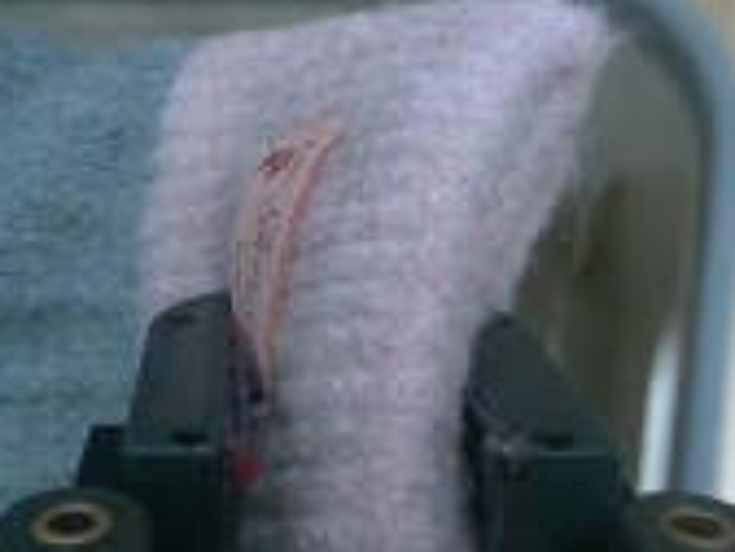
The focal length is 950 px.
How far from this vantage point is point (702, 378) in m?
0.219

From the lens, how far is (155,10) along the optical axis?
286 mm

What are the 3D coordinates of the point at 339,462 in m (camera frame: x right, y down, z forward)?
(-0.003, 0.017, 0.085)

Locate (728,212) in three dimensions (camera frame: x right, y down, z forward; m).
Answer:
(0.082, -0.014, 0.232)

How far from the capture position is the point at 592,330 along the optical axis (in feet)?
0.742

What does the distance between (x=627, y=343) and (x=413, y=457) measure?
0.494 ft

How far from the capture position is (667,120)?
244 millimetres

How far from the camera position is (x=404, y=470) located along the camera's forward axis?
0.083m

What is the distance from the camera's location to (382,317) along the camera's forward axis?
9.0 cm

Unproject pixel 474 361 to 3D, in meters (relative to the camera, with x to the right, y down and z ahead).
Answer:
(0.010, 0.008, 0.090)

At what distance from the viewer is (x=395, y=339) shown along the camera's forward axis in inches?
3.50

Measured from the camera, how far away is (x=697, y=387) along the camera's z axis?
0.717 feet

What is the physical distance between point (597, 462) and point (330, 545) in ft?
0.077

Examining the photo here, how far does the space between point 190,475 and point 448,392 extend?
0.090 feet

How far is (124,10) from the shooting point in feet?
0.945
